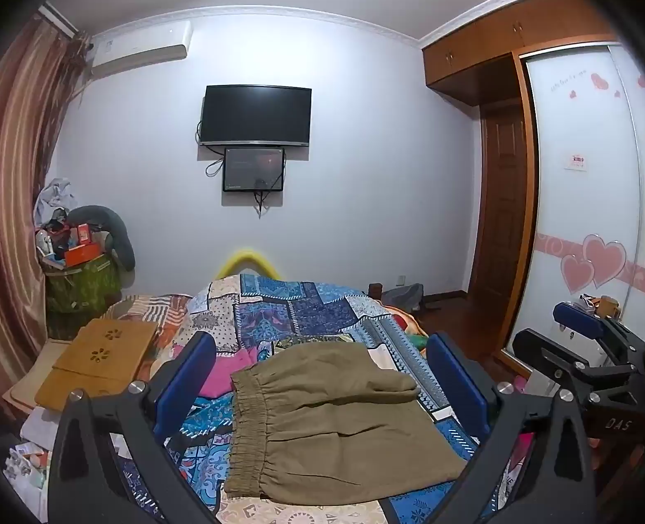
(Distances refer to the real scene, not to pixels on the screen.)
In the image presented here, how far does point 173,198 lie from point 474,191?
267.4 cm

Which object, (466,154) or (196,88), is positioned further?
(466,154)

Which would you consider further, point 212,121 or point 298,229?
point 298,229

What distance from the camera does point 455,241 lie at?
225.3cm

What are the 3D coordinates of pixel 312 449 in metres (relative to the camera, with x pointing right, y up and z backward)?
(-0.014, -0.271, -0.291)

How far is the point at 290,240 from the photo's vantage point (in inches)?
69.85

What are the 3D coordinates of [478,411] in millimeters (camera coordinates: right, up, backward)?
(58, -55, -68)

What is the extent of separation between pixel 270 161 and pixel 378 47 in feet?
4.716

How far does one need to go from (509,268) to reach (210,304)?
228.3cm

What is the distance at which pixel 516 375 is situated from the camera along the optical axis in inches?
43.11

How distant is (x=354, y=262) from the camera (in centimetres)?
197.2

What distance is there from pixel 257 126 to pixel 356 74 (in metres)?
0.918

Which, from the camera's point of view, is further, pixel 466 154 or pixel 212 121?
pixel 466 154

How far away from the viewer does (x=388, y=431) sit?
0.348m

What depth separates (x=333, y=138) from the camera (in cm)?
167.3

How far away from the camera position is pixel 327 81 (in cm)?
153.7

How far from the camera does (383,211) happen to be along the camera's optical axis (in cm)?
193.3

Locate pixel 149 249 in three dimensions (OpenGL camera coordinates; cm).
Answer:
(-121.1, 8.6, -147.8)

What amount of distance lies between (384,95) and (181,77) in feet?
5.169

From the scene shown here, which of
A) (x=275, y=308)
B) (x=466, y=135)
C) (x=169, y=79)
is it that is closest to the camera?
(x=275, y=308)

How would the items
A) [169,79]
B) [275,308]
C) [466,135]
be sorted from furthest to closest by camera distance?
[466,135] > [169,79] > [275,308]

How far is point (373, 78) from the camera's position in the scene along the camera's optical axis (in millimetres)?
1620

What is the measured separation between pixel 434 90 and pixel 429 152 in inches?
26.18
